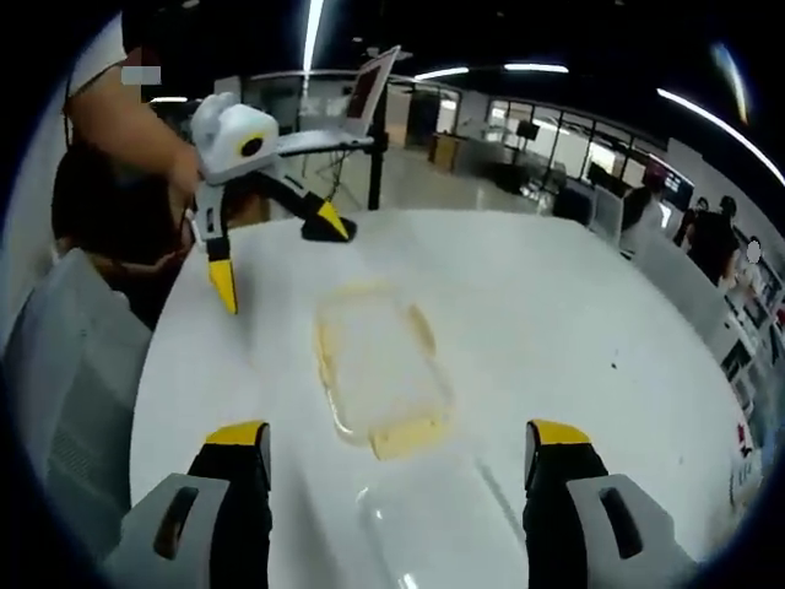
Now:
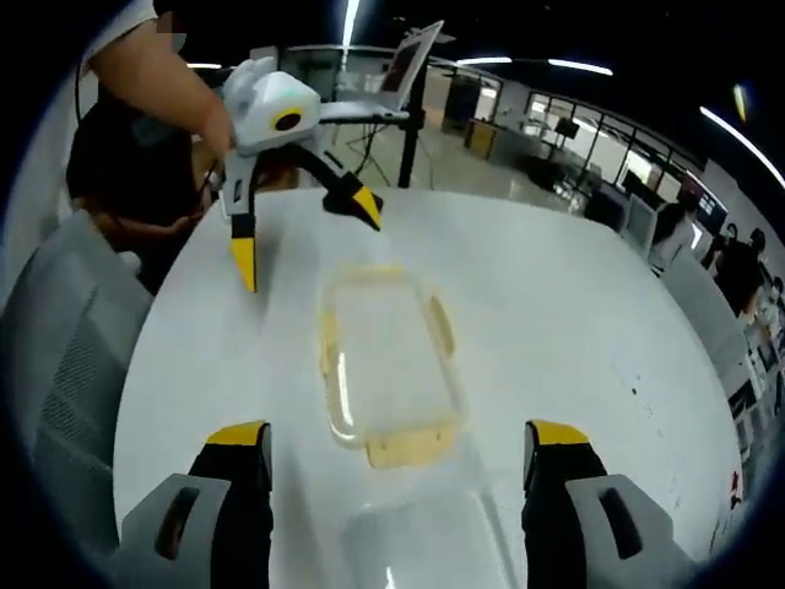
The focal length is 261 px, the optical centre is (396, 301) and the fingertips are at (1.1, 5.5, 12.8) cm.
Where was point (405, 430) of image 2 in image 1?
[403, 422]
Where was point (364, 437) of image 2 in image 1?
[368, 432]
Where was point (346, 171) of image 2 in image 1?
[307, 191]
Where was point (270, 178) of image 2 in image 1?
[240, 207]
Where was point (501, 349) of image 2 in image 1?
[480, 345]
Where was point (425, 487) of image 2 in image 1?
[426, 468]
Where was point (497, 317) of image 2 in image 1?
[473, 318]
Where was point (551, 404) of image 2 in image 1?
[538, 391]
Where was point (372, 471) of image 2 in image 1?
[378, 462]
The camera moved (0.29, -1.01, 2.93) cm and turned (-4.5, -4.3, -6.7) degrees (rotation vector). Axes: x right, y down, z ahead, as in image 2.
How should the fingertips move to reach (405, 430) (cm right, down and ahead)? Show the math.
Match in image 1: (403, 422)
Lens distortion: small
With the camera's turn undone = (403, 422) rotated by (4.5, 4.3, 6.7) degrees = (409, 399)
Disparity in y = 399 - 430 = -31 px
Pixels from centre = 399 - 301 = 98 px
Depth = (focal length * move down - pixels from centre * move ahead) / disparity = (261 * (-1.01) - 98 * 2.93) / (-31) = (-263.61 - 287.14) / (-31) = -550.75 / (-31) = 17.8 cm
Right of the camera: about 0.7 cm
Down from the camera: about 9.6 cm
Offset = (right, down, depth) - fingertips = (0.7, 9.6, 17.8) - (1.1, 5.5, 12.8) = (-0.4, 4.1, 5.0) cm
Would the fingertips close on that exact spot? no
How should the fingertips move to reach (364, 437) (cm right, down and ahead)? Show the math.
Match in image 1: (368, 432)
Lens distortion: small
With the camera's turn undone = (368, 432) rotated by (4.5, 4.3, 6.7) degrees = (375, 404)
Disparity in y = 404 - 437 = -33 px
Pixels from centre = 404 - 301 = 103 px
Depth = (focal length * move down - pixels from centre * move ahead) / disparity = (261 * (-1.01) - 103 * 2.93) / (-33) = (-263.61 - 301.79) / (-33) = -565.4 / (-33) = 17.1 cm
Right of the camera: about -2.3 cm
Down from the camera: about 9.9 cm
Offset = (right, down, depth) - fingertips = (-2.3, 9.9, 17.1) - (1.1, 5.5, 12.8) = (-3.4, 4.4, 4.3) cm
Would the fingertips close on that exact spot? no
